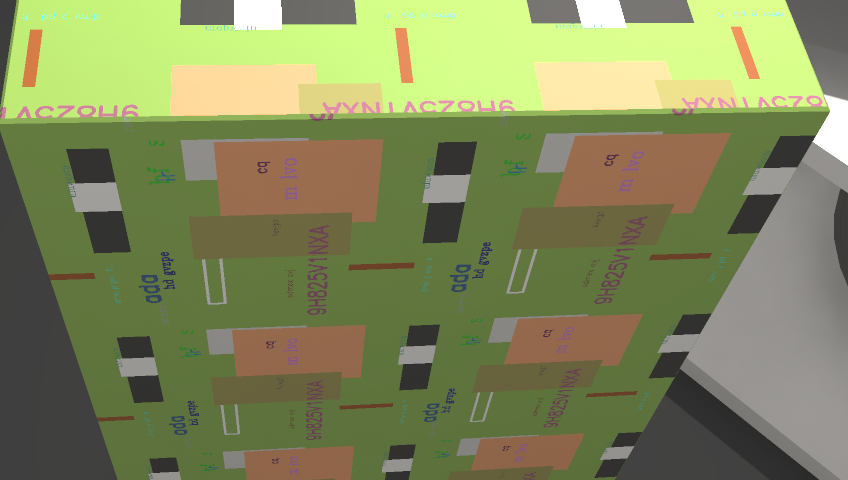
Checking the spot at pixel [720, 378] against the spot at pixel [383, 448], the farther from the camera turns out to be the spot at pixel [720, 378].
In this image, the depth of the spot at pixel [579, 55] is roughly 10.0 inches.
The range from the camera to the spot at pixel [120, 1] is 9.9 inches.
The spot at pixel [621, 118] lies at roughly 9.7 inches from the camera.
Measured in 3D, the distance from the spot at pixel [120, 1] to the spot at pixel [383, 448] is 7.4 inches.
The nearer to the camera, of the spot at pixel [352, 90] and the spot at pixel [496, 274], is the spot at pixel [352, 90].
Measured in 3D, the distance from the spot at pixel [621, 118] to the spot at pixel [496, 274] is 2.6 inches.
